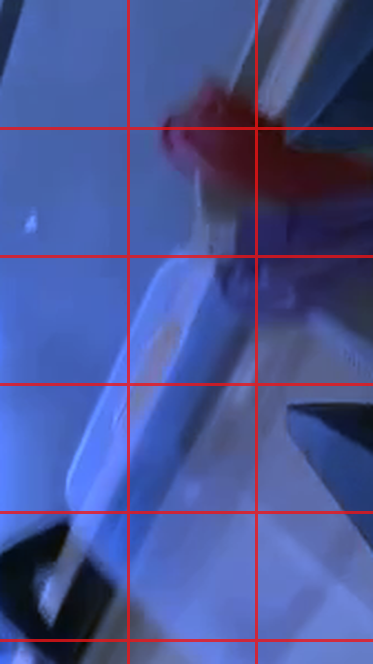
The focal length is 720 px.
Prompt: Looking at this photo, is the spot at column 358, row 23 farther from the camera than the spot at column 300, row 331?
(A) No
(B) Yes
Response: (A) No

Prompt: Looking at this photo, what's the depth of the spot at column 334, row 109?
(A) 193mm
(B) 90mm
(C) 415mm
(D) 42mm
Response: (B) 90mm

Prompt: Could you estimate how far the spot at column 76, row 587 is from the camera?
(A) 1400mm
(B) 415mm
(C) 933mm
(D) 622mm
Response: (B) 415mm

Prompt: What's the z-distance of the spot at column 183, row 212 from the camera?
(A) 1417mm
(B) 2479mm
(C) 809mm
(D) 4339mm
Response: (A) 1417mm

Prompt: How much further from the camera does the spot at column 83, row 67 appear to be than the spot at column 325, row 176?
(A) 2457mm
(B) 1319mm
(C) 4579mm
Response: (B) 1319mm

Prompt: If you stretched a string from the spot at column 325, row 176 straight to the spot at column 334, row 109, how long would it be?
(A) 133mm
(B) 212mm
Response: (A) 133mm

